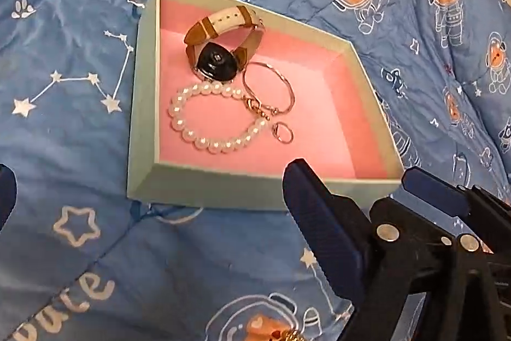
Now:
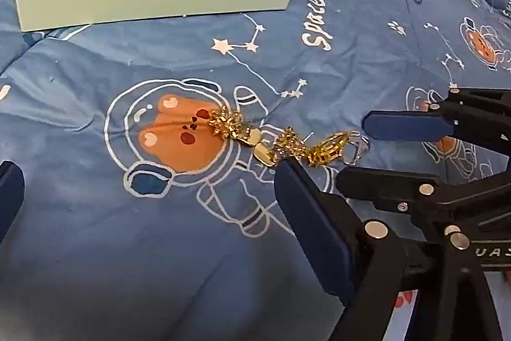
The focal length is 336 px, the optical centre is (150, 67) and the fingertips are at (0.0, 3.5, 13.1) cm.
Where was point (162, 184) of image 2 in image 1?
out of view
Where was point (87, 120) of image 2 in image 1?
[185, 334]
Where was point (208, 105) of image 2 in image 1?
[282, 326]
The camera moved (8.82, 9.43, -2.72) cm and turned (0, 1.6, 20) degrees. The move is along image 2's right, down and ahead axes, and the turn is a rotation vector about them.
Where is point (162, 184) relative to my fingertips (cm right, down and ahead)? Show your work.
In image 1: out of view, so can't triangulate
Estimated depth ~ 13.4 cm
Right of the camera = (x - centre x) * depth / focal length = (162 - 150) * 13.4 / 336 = 0.5 cm
Down from the camera = (y - centre y) * depth / focal length = (184 - 67) * 13.4 / 336 = 4.7 cm
Offset = (right, down, depth) - fingertips = (0.5, 4.7, 13.4) - (0.0, 3.5, 13.1) = (0.5, 1.2, 0.3) cm
Between the fingers? maybe
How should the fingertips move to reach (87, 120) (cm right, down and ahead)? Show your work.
In image 1: (185, 334)
Lens distortion: too large to triangulate
Estimated depth ~ 15.5 cm
Right of the camera = (x - centre x) * depth / focal length = (87 - 150) * 15.5 / 336 = -2.9 cm
Down from the camera = (y - centre y) * depth / focal length = (120 - 67) * 15.5 / 336 = 2.4 cm
Offset = (right, down, depth) - fingertips = (-2.9, 2.4, 15.5) - (0.0, 3.5, 13.1) = (-2.9, -1.1, 2.4) cm
Between the fingers? no
